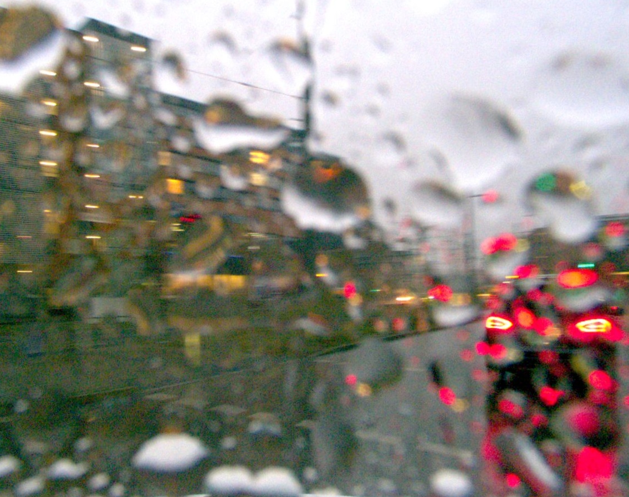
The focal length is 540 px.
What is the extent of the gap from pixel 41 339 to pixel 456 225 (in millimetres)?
30016

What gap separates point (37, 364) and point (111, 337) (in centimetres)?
116

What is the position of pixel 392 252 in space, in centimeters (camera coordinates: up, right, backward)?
(-72, 1054, -7906)

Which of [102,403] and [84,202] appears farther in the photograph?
[84,202]

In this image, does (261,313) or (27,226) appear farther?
(27,226)

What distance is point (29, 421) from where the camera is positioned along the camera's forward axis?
274 inches

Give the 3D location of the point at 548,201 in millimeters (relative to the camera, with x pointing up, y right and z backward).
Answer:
(637, 3330, -8520)

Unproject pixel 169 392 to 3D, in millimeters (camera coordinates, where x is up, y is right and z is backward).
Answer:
(-2199, -2281, -7983)

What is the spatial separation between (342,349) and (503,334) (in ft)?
18.9

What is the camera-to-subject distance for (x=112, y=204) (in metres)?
13.3

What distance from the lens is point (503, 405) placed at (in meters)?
8.32

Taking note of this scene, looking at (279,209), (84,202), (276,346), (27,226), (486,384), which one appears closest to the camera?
(486,384)

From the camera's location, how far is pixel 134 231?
13616 millimetres

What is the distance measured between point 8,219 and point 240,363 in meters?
42.4

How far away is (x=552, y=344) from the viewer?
8.33 m

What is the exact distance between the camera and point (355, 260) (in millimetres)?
81412

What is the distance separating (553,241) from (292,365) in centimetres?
520

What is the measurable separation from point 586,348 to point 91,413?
7.17m

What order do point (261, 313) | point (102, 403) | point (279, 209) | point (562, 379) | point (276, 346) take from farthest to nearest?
point (261, 313), point (279, 209), point (276, 346), point (562, 379), point (102, 403)

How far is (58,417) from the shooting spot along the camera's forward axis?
711 cm

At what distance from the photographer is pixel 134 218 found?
1362 cm

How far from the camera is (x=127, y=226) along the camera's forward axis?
1354 cm

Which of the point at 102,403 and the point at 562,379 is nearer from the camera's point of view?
the point at 102,403
